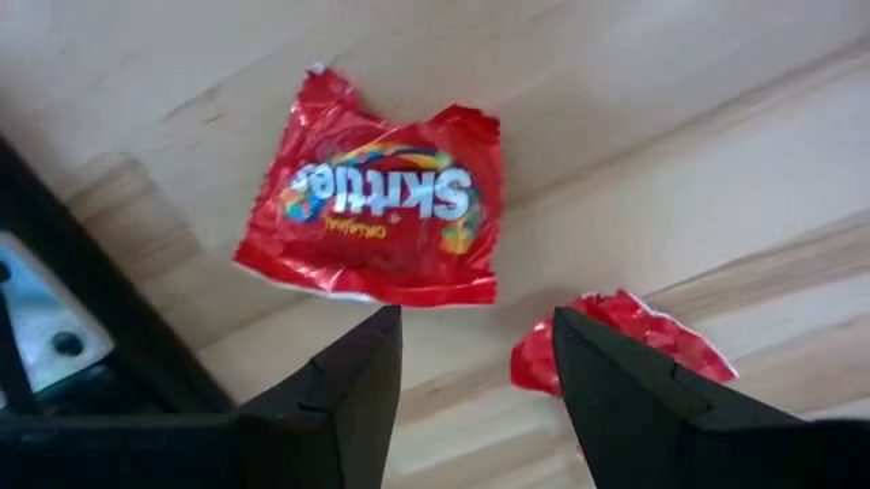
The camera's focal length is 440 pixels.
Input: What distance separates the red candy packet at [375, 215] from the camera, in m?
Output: Around 0.13 m.
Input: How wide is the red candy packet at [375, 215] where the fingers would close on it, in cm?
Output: 5 cm or so.
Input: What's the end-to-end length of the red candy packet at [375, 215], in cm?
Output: Estimated 7 cm.
